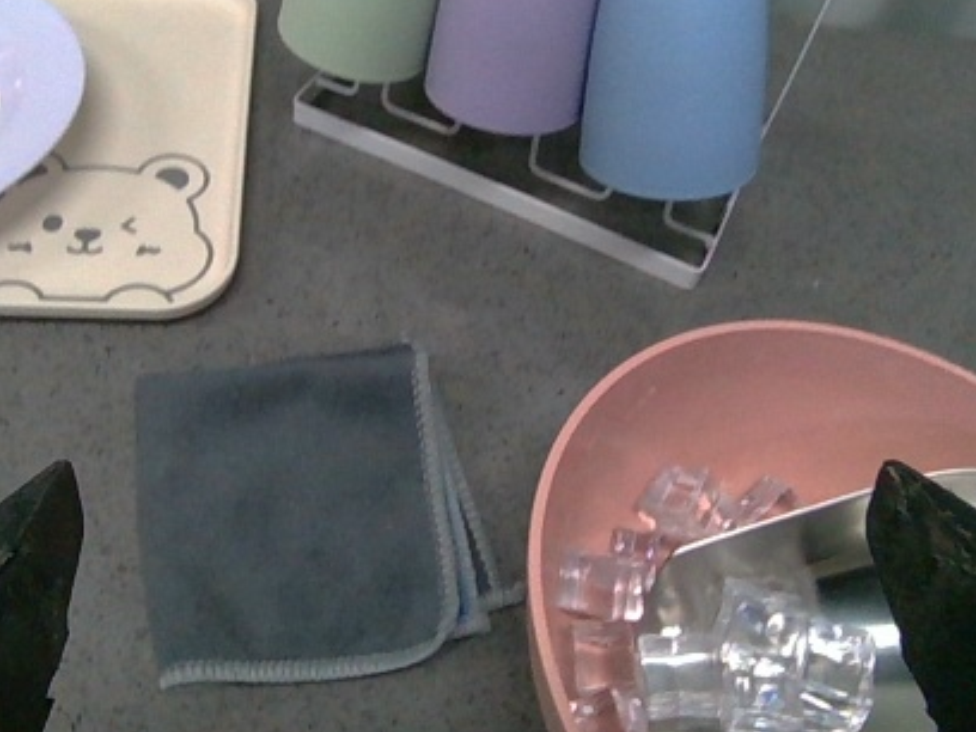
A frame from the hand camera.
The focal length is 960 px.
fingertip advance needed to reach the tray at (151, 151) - 38.1 centimeters.
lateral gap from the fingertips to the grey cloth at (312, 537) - Left by 3.3 centimeters.
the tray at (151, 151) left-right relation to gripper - Left.
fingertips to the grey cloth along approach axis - 17.7 centimeters.
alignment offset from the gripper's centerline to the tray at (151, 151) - Left by 12.7 centimeters, down by 12.3 centimeters.
